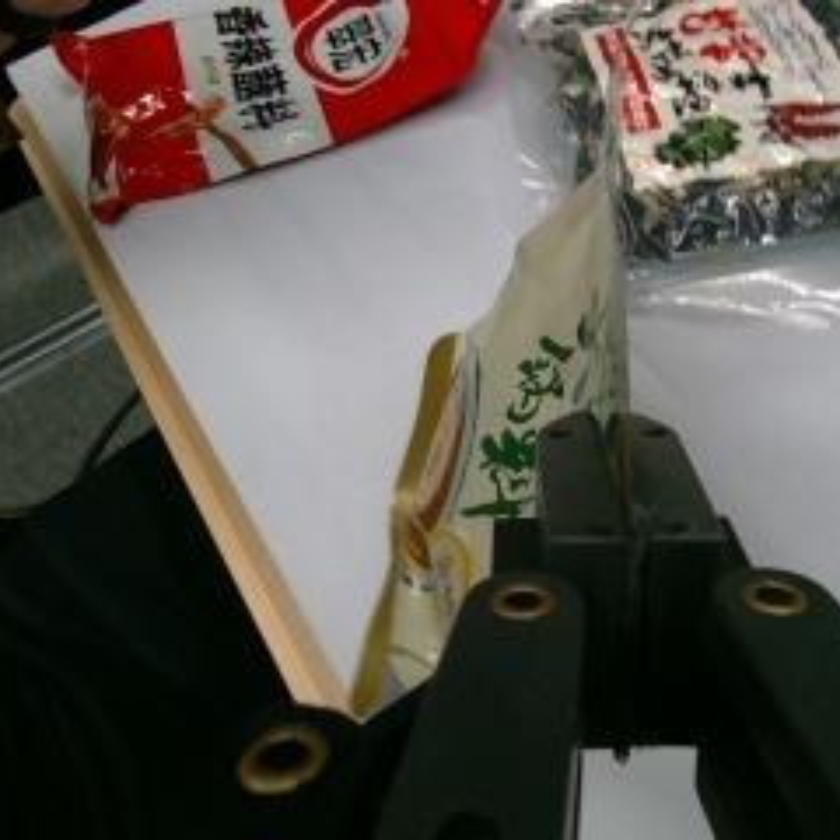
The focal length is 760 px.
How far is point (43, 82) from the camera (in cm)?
41.5
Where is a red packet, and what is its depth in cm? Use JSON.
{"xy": [243, 85], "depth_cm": 37.8}
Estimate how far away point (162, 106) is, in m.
0.365
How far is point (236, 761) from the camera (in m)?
0.055
